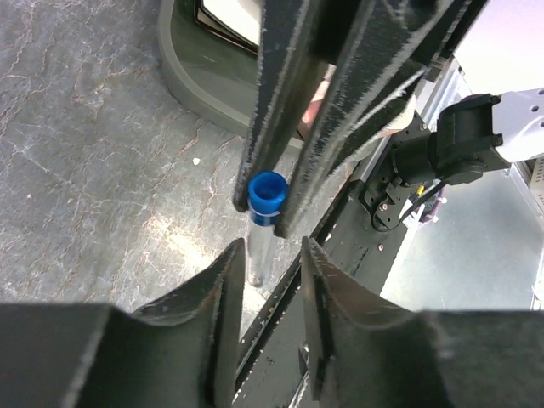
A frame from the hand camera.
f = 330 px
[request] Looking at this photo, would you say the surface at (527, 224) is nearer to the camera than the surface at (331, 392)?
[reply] nope
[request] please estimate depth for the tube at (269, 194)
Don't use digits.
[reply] twelve centimetres
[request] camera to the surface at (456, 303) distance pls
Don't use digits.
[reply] fifty-two centimetres
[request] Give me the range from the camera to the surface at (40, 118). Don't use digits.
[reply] twenty-six centimetres
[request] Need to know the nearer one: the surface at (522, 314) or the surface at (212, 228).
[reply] the surface at (522, 314)
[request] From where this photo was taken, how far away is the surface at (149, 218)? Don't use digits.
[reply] twenty-nine centimetres
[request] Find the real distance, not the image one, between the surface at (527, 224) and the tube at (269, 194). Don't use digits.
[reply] eighty centimetres
